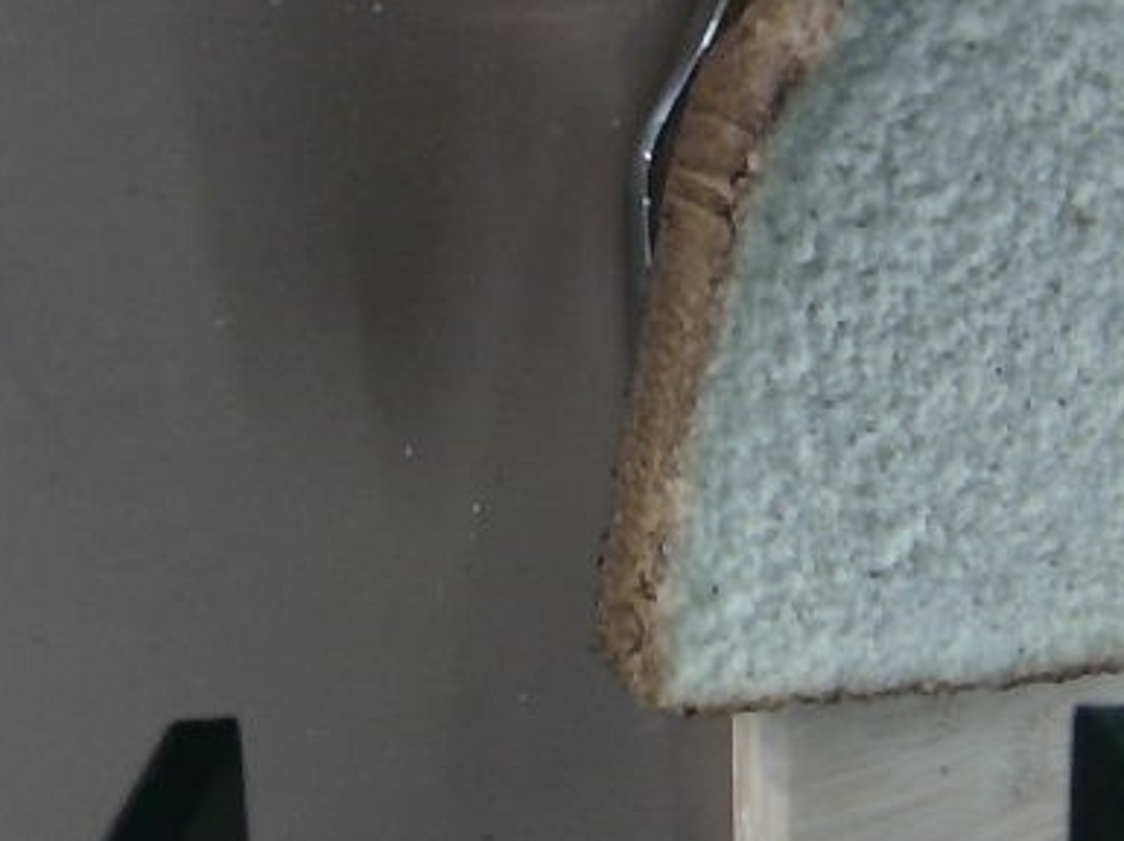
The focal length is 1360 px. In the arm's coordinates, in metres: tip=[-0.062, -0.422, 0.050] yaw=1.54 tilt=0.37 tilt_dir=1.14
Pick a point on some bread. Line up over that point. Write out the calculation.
Bread: pixel (1002, 156)
Where the gripper would land: (505, 546)
Offset right in the picture ~ 0.064 m
Offset up in the picture ~ 0.060 m
Picture right, in the arm's axes = (cos(yaw), sin(yaw)) = (cos(1.54), sin(1.54)) = (0.031, 1.000)
Picture up, in the arm's axes = (-sin(yaw), cos(yaw)) = (-1.000, 0.031)
Move = offset right * picture right + offset up * picture up = 0.064 * (0.031, 1.000) + 0.060 * (-1.000, 0.031) = (-0.058, 0.066) m
Target = tip + move = (-0.062, -0.422) + (-0.058, 0.066) = (-0.120, -0.356) m
Length of the move = sqrt((-0.058)**2 + 0.066**2) = 0.088 m
Lined up before the move (within 0.02 m)? 0.088 >= 0.02, so no
